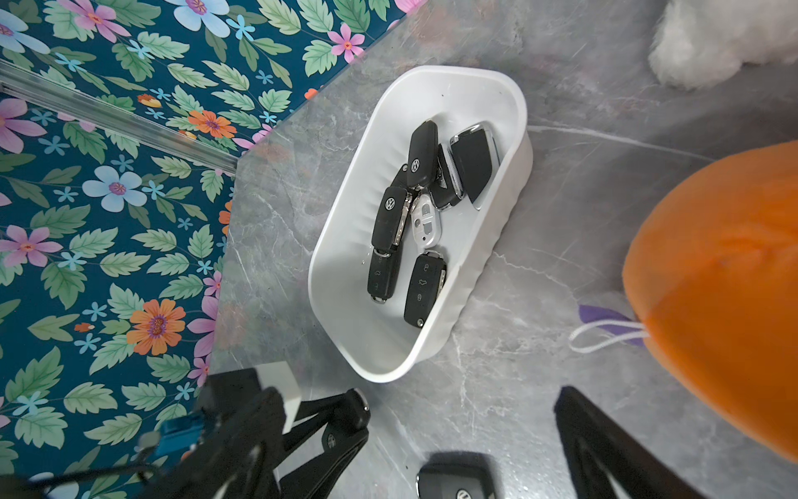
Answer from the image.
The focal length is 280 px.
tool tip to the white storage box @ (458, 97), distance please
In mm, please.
245
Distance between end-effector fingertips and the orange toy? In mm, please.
116
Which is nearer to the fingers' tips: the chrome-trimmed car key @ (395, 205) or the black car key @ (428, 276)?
black car key
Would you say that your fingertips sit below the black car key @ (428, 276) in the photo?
yes
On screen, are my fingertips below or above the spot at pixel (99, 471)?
above
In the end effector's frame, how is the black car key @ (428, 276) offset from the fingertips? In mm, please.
right: 16; down: 54; forward: 158
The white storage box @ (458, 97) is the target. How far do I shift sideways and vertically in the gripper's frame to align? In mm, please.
right: 43; up: 85
